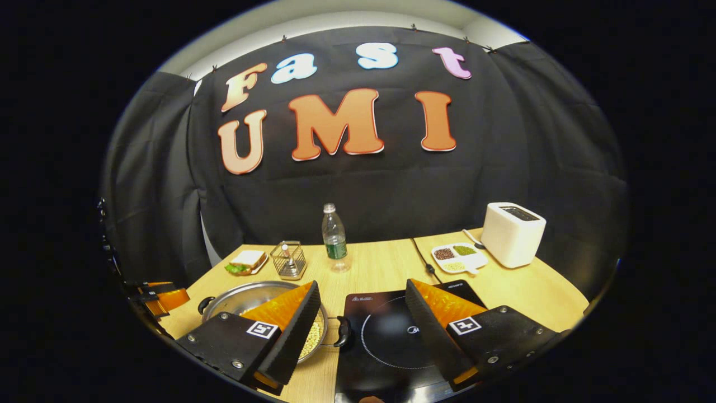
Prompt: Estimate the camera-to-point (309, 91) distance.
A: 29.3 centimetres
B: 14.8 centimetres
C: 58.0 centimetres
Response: C

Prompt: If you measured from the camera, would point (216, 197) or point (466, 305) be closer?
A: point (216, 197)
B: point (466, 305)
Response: B

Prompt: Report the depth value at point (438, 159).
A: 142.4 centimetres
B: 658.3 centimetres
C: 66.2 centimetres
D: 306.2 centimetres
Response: C

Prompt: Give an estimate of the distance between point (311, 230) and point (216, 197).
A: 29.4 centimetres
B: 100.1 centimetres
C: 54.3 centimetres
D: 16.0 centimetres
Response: C

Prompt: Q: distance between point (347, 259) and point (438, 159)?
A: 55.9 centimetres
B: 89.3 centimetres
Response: A

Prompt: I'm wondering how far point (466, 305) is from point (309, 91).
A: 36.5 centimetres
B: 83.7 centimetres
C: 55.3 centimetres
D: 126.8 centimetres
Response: B

